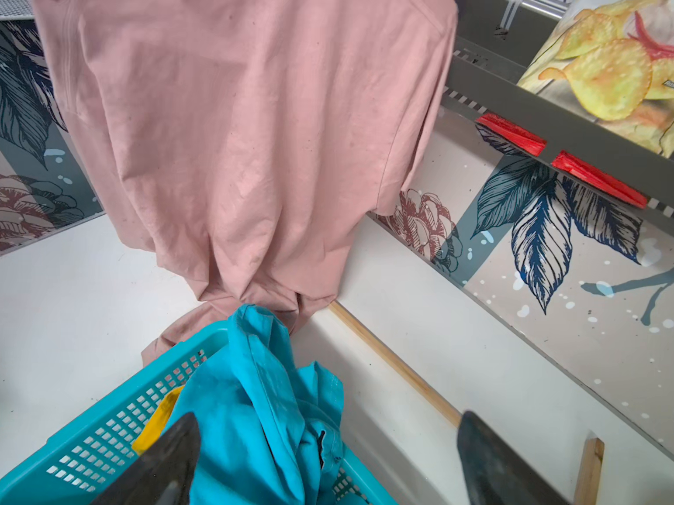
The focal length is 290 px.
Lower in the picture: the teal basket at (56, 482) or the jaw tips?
the teal basket at (56, 482)
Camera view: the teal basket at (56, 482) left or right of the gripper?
left
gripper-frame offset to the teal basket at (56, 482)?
27.0 cm to the left, then 22.8 cm down, then 10.3 cm forward
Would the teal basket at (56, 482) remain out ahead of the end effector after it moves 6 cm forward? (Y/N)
Y
